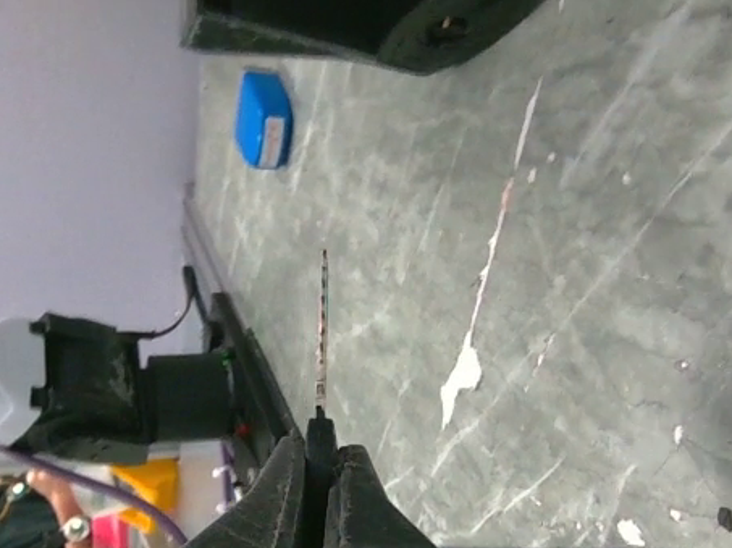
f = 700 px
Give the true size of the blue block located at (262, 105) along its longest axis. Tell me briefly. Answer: About 2.2 inches.
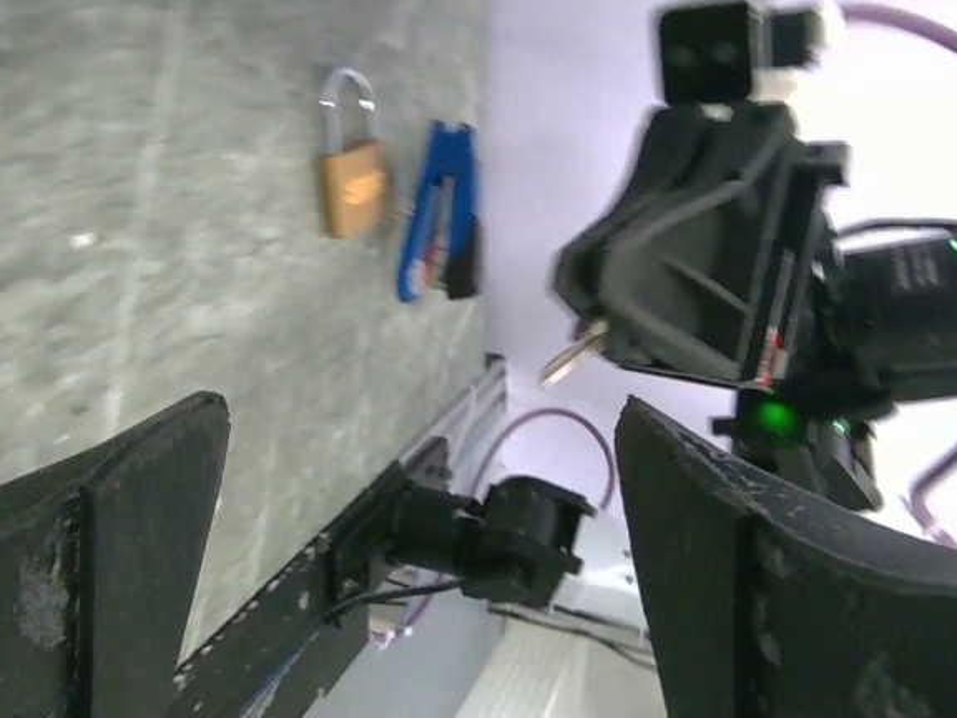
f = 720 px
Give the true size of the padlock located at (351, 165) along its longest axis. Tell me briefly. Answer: About 4.0 inches.
